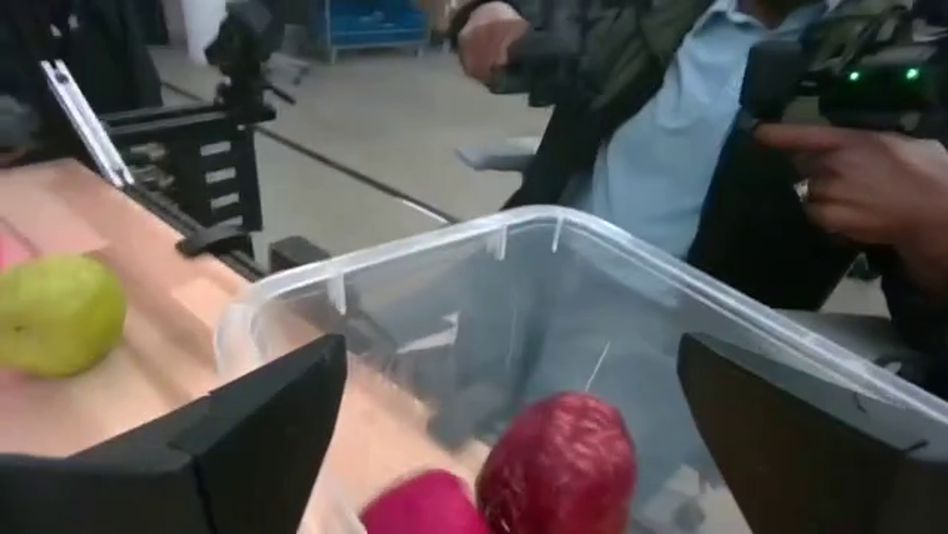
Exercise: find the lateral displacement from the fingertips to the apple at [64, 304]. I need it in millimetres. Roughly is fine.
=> left 258
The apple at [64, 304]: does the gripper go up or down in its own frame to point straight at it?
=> down
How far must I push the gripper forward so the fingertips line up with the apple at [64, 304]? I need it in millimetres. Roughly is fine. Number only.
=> 163
